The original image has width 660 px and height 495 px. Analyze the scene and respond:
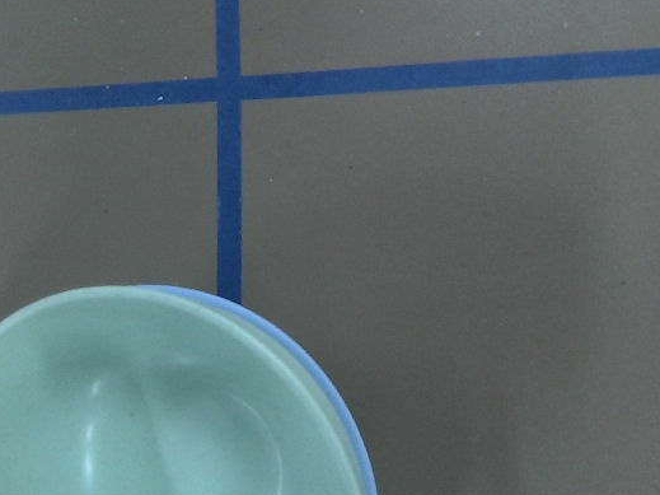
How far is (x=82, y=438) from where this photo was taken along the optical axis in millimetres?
202

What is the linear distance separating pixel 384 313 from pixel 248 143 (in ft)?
0.285

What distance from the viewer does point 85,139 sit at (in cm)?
24.4

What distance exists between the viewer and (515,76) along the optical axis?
0.224m

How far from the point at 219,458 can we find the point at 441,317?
0.312ft

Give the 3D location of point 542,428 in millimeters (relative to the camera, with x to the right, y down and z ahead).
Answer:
(77, 66, 216)

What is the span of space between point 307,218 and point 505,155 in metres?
0.080

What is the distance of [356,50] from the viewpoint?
0.232m

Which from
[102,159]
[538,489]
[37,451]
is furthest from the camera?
[102,159]

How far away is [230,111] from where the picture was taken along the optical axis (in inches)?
9.34

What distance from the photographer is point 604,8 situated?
0.221 m

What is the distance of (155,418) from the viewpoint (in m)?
0.206

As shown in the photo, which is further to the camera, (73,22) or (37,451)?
(73,22)

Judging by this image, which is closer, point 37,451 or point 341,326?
point 37,451

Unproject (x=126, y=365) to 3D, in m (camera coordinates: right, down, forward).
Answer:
(-0.069, 0.040, 0.199)

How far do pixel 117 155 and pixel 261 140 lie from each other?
61 millimetres

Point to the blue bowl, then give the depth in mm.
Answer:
(365, 490), 180 mm

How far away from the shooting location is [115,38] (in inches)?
9.65
